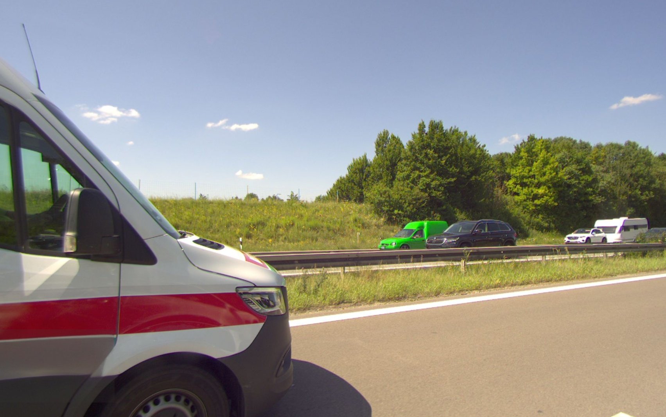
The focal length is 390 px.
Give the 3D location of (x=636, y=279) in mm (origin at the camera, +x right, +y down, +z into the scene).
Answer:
(8066, 1784, 10005)

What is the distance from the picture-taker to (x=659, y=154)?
229 ft

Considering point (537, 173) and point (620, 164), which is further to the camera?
point (620, 164)

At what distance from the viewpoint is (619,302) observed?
716 cm

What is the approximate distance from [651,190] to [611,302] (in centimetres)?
7036

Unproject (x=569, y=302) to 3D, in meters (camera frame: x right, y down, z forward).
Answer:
(4.43, 1.66, 7.00)

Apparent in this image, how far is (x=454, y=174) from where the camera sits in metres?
42.2

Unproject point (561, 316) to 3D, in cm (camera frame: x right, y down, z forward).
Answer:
(366, 162, 599)

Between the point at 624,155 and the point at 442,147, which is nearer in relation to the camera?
the point at 442,147

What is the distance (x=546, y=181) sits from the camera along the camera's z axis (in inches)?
2038

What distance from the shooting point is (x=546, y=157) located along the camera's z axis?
169ft

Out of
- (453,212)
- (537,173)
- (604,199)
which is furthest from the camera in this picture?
(604,199)

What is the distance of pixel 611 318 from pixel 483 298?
198 cm

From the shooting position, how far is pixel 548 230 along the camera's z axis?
4906 cm

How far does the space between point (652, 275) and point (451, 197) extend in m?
33.8

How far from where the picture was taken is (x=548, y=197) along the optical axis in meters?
49.8

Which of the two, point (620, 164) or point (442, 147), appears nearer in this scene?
point (442, 147)

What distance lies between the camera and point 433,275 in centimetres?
884

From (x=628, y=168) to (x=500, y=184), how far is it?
25452 mm

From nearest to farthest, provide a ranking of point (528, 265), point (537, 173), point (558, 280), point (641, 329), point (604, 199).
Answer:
point (641, 329) → point (558, 280) → point (528, 265) → point (537, 173) → point (604, 199)

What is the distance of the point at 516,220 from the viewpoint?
48.4m

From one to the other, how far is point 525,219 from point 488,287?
47.2 metres

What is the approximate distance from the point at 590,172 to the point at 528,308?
59554mm
